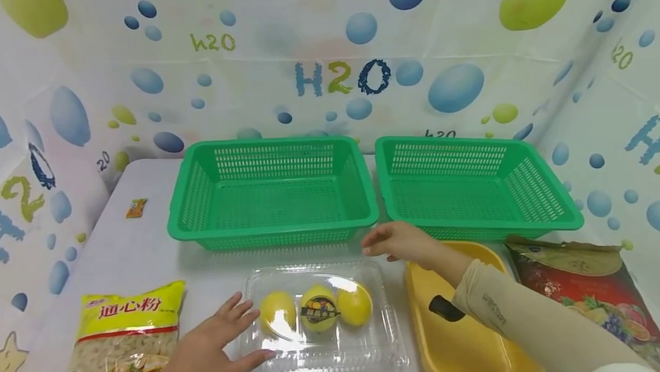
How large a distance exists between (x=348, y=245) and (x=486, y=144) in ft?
1.373

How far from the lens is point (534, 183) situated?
702 millimetres

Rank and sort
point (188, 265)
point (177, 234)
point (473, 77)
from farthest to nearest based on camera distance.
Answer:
point (473, 77)
point (188, 265)
point (177, 234)

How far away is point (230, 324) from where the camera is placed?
1.218 ft

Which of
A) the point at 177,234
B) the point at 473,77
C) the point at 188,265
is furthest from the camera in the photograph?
the point at 473,77

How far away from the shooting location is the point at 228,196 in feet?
2.329

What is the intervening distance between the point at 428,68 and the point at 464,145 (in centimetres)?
20.8

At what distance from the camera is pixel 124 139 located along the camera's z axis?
2.626 feet

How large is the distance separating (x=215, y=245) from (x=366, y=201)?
0.288 meters

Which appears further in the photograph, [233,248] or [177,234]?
[233,248]

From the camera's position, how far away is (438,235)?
25.91 inches

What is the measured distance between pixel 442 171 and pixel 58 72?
2.612 feet

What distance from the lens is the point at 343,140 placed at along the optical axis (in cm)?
72.0

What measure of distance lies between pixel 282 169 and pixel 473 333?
0.535 meters

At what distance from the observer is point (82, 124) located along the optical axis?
2.200ft

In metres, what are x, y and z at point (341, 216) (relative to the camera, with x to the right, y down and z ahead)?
(0.024, 0.070, 0.691)

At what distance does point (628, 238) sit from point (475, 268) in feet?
1.514

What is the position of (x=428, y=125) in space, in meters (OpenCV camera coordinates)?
(0.239, -0.164, 0.824)

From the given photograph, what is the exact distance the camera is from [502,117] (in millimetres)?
805

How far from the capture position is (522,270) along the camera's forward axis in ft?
1.942

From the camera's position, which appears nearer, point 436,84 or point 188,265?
point 188,265

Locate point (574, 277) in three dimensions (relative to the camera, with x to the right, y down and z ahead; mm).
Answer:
(413, 171, 570)

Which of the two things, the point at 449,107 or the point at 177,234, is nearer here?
the point at 177,234
